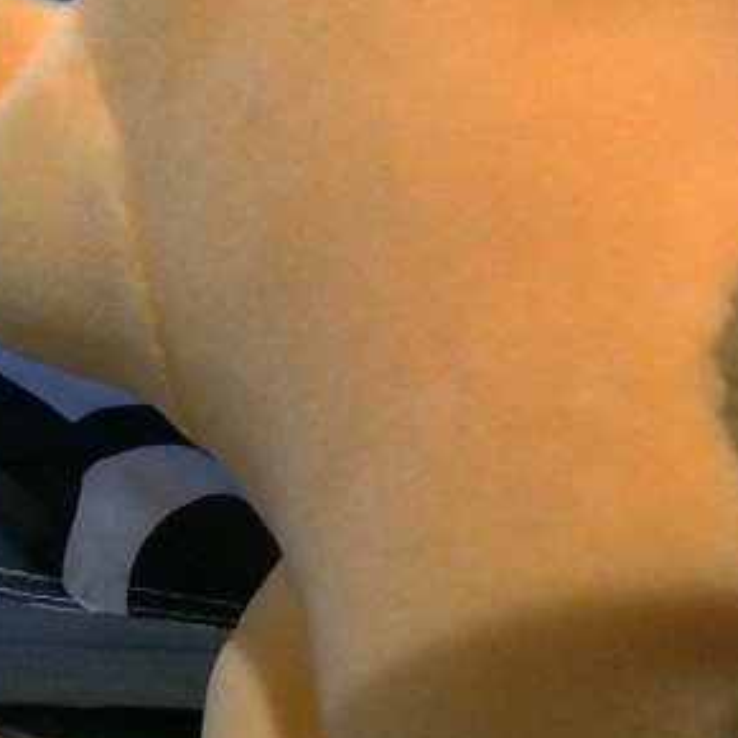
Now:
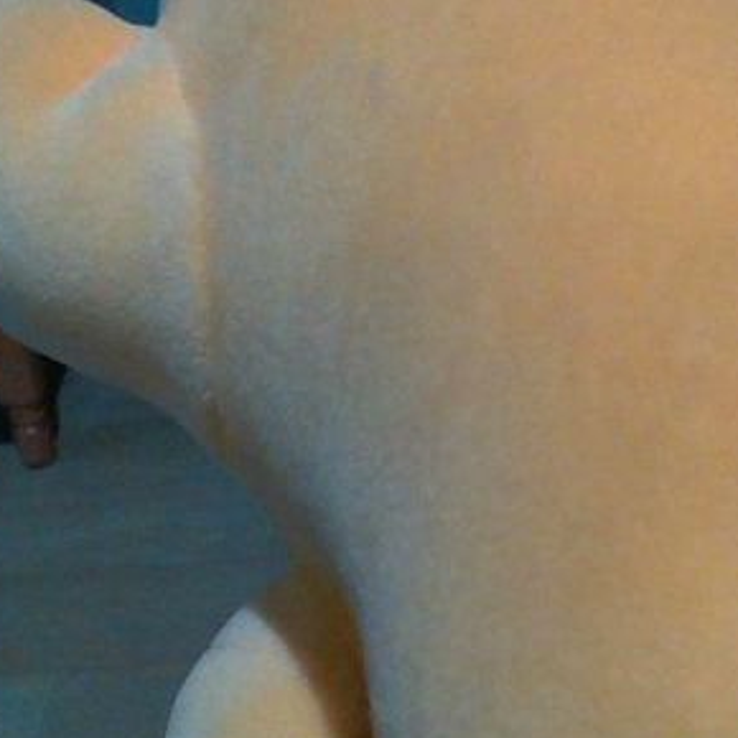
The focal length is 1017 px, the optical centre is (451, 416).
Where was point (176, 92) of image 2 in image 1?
moved
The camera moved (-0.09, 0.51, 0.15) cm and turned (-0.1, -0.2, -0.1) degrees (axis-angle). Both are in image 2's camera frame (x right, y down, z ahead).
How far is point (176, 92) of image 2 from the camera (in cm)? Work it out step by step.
Match in image 1: it moved, so can't triangulate
Depth by eye ≈ 10.0 cm
